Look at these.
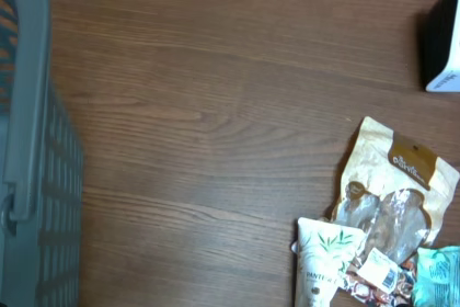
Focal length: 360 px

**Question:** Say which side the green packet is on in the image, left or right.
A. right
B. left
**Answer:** A. right

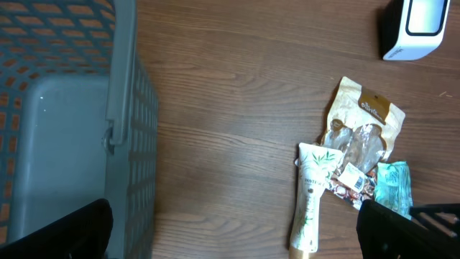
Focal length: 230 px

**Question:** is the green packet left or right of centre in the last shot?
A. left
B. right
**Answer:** B. right

